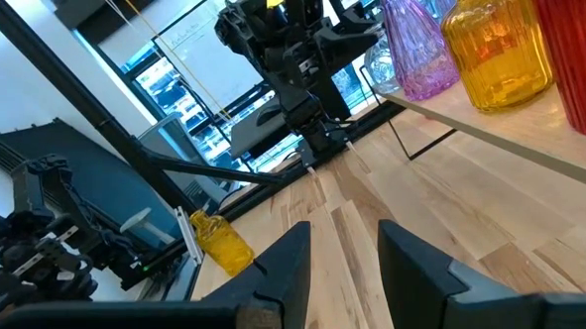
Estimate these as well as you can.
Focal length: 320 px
Horizontally, the tall pink-purple vase @ <425, 70> is offset from the gripper to the right.
The alignment correction needed for the red vase @ <582, 24> in the tool frame is 111 millimeters to the right and 71 millimeters up.
The fingertips would come level with the red vase @ <582, 24> after a forward move of 66 millimeters.
Projected onto the approach axis, the distance from the fingertips to the tall pink-purple vase @ <425, 70> comes to 255 millimeters.
